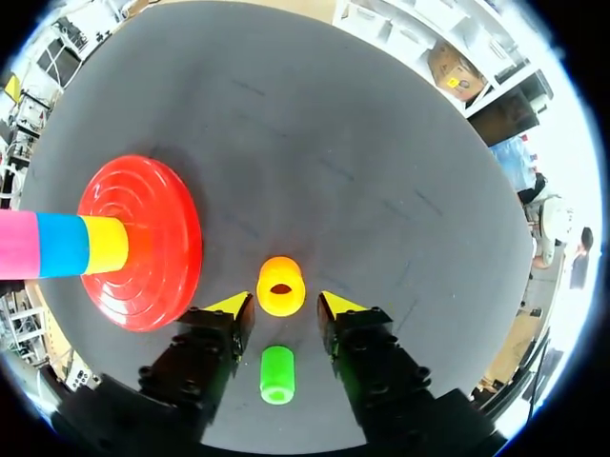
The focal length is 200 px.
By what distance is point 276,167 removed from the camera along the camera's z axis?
16.8 cm

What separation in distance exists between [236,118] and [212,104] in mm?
36

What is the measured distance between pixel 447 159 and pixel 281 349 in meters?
0.27

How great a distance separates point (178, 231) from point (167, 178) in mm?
47

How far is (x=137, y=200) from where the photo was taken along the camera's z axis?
135 mm

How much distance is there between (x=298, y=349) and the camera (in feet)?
0.53

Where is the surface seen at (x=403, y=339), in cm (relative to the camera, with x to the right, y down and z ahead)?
(12.0, 12.7, 16.7)

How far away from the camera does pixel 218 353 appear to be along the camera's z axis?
6.2 cm

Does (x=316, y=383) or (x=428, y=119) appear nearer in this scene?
(x=316, y=383)

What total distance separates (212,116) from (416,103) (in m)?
0.24

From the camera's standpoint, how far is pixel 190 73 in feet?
0.55

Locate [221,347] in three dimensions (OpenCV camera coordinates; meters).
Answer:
(-0.028, 0.049, 0.064)

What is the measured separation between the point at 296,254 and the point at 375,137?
13.6 centimetres

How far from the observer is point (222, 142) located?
0.17 m

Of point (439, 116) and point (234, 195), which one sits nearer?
point (234, 195)

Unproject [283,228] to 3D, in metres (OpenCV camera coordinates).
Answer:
(-0.008, 0.005, 0.165)

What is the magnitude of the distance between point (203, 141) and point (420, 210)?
223mm

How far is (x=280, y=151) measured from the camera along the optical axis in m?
0.17

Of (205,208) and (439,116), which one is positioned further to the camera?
(439,116)

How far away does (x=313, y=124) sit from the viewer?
0.17m

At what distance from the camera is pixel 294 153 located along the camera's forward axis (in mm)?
169
